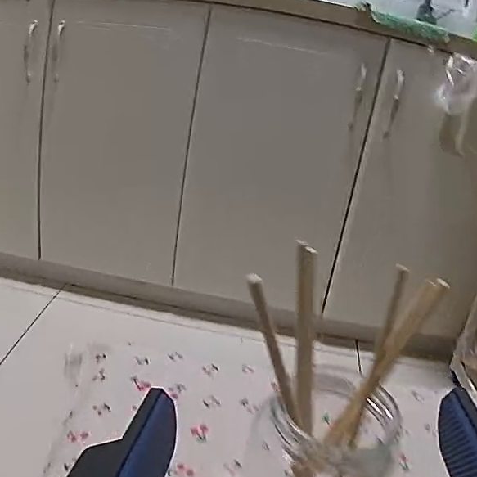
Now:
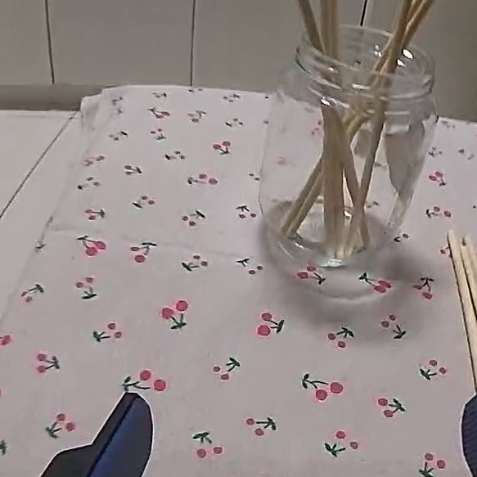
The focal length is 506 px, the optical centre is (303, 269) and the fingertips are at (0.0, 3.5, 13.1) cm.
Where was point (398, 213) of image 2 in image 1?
out of view
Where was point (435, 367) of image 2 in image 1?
out of view
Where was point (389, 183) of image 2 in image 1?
out of view
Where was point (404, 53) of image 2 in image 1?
[373, 398]
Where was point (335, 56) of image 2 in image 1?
[307, 426]
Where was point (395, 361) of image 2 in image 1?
out of view
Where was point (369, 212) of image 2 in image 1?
out of view
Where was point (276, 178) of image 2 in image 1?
[248, 475]
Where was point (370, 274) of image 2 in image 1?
out of view
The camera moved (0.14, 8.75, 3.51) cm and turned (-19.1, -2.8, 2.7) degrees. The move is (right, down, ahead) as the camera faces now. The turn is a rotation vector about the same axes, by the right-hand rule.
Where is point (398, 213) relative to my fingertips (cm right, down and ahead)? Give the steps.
In image 1: out of view, so can't triangulate
Depth by eye ≈ 25.8 cm
Right of the camera = (x - centre x) · depth / focal length = (398 - 303) · 25.8 / 506 = 4.8 cm
Down from the camera = (y - centre y) · depth / focal length = (213 - 269) · 25.8 / 506 = -2.9 cm
Offset = (right, down, depth) - fingertips = (4.8, -2.9, 25.8) - (0.0, 3.5, 13.1) = (4.8, -6.4, 12.7) cm
Would closing now pinch that exact spot? no
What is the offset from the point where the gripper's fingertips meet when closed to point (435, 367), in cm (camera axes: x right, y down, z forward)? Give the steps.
In image 1: out of view, so can't triangulate
Depth by eye ≈ 24.4 cm
Right of the camera ≈ 6.6 cm
Down from the camera ≈ 5.0 cm
Offset = (right, down, depth) - fingertips = (6.6, 5.0, 24.4) - (0.0, 3.5, 13.1) = (6.6, 1.5, 11.3) cm
Would closing now pinch that exact spot? no
